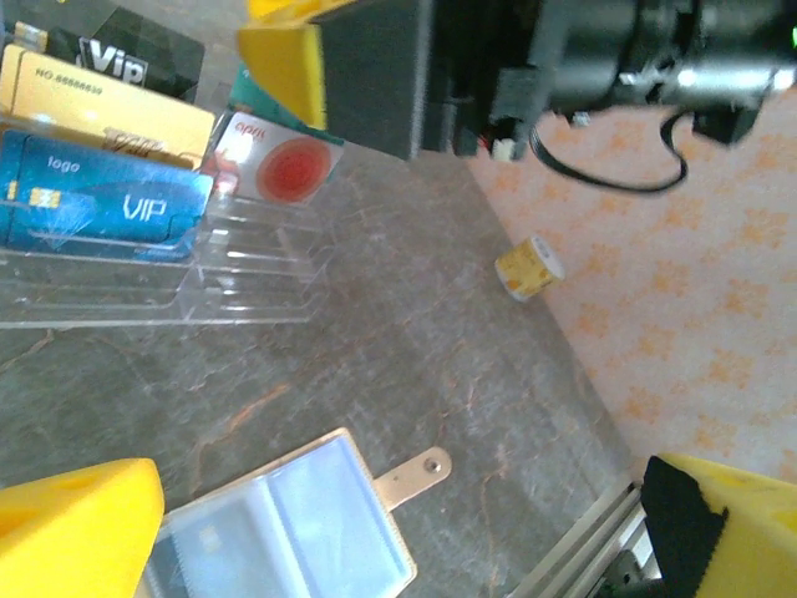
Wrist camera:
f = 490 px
1. How close are the fingertips to the gold card seen at x=92, y=109, distance-wise?
23 cm
2. How far must the fingertips go to be at the blue credit card seen at x=84, y=199?
22 cm
